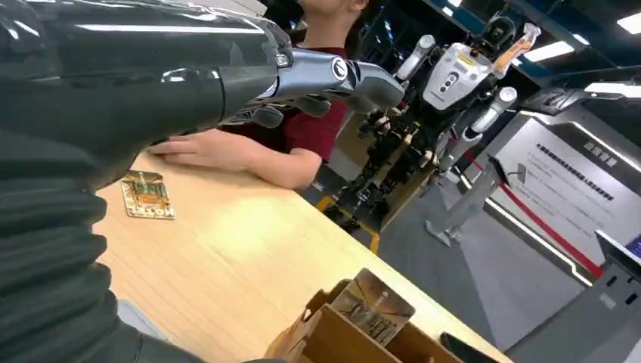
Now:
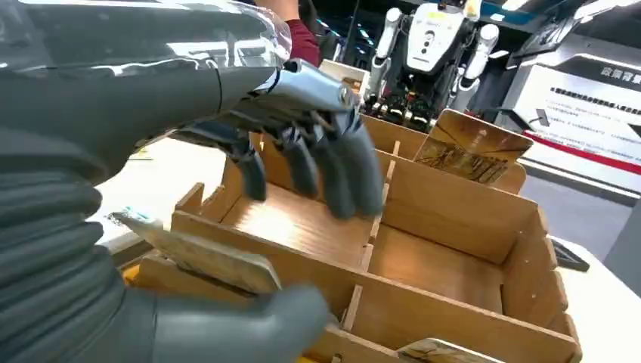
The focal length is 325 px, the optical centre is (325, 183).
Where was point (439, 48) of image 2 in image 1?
[457, 93]
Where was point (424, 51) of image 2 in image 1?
[442, 90]
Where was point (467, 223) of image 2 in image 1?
out of view
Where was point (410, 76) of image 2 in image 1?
[421, 106]
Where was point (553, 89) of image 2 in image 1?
[539, 146]
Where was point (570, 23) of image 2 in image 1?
[577, 95]
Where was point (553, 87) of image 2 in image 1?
[539, 144]
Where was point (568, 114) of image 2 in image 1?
[543, 173]
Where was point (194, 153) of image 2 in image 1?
[215, 208]
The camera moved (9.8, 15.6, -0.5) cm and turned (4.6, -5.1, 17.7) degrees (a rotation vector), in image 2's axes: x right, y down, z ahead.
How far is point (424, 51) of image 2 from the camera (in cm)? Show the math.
Same point in image 1: (442, 90)
Lens distortion: small
Corrected for the turn = (442, 90) rotated by (-4.6, 5.1, -17.7) degrees = (441, 79)
Shift in y = 79 − 51 = 28 px
Pixels from centre = 79 − 183 = -104 px
Depth = (focal length × move down − pixels from centre × move ahead) ÷ shift = (325 × 15.6 − (-104) × (-0.5)) ÷ 28 = (5070 − 52) ÷ 28 = 5018 ÷ 28 = 179.2 cm
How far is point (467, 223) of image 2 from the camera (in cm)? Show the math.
Same point in image 1: out of view, so can't triangulate
Estimated depth ≈ 22.1 cm
